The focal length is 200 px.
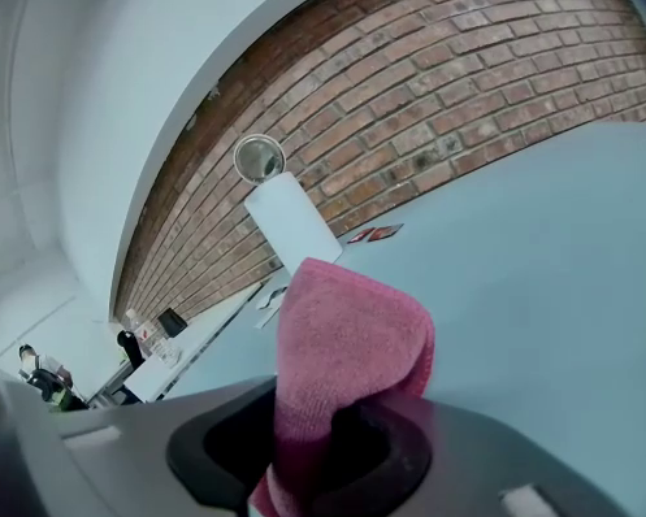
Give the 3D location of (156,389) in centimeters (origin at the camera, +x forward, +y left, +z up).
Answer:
(33.3, 42.0, -32.5)

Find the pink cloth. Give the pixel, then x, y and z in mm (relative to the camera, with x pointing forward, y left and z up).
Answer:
[345,344], at (81, -10, -38)

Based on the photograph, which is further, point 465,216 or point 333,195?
point 333,195

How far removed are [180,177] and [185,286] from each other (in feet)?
2.082

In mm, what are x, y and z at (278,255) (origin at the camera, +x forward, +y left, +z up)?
(442, 100, 8)

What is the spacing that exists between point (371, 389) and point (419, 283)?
0.491 ft

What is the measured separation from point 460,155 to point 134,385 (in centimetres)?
134.1

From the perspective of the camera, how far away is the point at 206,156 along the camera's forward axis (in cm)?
64.2

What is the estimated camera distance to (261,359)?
8.87 inches

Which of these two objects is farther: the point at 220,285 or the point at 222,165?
the point at 220,285

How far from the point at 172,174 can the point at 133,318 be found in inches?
24.84

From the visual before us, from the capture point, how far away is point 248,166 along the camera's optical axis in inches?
18.19

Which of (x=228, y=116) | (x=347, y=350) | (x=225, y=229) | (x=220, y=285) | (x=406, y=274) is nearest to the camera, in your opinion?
(x=347, y=350)

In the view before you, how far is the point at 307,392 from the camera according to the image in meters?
0.066

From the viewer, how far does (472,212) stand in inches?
10.26

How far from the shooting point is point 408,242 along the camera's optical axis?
30.0 centimetres

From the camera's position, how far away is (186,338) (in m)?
0.652

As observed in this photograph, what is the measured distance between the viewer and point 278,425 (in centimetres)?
6.7
